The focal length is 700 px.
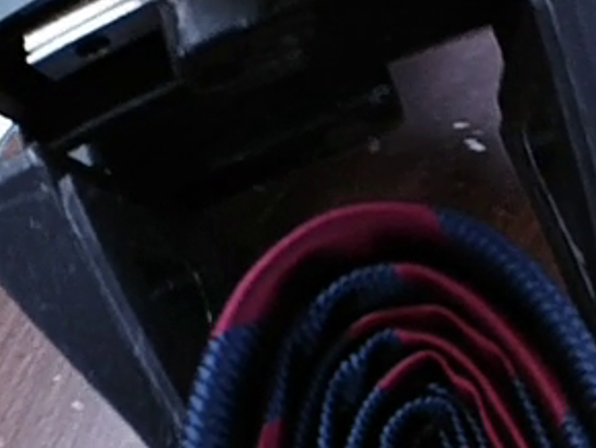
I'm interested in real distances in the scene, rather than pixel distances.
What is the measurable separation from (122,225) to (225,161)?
33mm

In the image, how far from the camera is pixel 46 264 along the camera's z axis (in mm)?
98

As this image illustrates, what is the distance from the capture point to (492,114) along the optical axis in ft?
0.544

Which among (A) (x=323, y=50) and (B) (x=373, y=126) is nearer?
(A) (x=323, y=50)

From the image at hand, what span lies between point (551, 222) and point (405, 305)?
0.171 ft

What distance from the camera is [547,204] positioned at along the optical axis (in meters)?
0.124

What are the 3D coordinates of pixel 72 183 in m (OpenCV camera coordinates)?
(-0.032, -0.006, 0.097)

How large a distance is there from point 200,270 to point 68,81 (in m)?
0.044

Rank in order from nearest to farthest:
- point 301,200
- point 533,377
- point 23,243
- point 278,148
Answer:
point 533,377
point 23,243
point 278,148
point 301,200

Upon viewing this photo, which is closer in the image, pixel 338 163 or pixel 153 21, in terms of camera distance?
pixel 153 21

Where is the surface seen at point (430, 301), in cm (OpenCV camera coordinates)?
(1.6, 0.9, 8.4)

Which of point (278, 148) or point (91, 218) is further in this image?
point (278, 148)

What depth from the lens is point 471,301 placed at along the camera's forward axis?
80 millimetres

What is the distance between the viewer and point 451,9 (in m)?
0.102

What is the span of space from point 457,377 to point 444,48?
120mm

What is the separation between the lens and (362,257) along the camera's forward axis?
0.278 feet

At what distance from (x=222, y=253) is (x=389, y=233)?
7.7 cm

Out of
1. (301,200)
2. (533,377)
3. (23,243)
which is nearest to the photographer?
(533,377)

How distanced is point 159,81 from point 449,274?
0.060 m

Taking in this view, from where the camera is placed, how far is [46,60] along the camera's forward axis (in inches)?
4.22

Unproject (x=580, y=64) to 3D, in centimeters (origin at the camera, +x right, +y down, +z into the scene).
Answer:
(3.7, -2.2, 8.7)

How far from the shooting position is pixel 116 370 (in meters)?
0.100

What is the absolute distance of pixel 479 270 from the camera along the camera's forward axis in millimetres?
79
